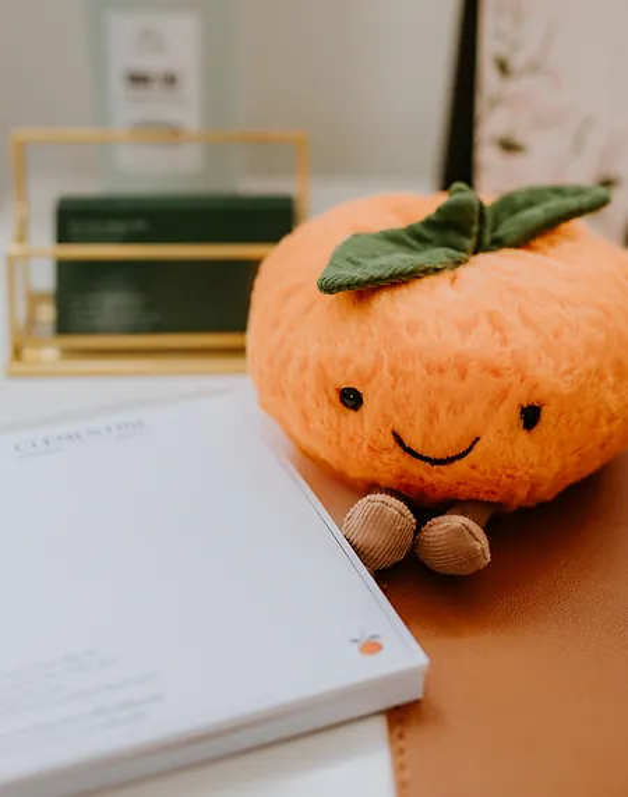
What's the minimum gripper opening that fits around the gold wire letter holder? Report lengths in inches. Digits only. 4.4
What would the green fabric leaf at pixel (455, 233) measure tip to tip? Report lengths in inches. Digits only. 3.6
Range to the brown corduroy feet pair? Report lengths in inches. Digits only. 17.4
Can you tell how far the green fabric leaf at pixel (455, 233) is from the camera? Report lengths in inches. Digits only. 18.5
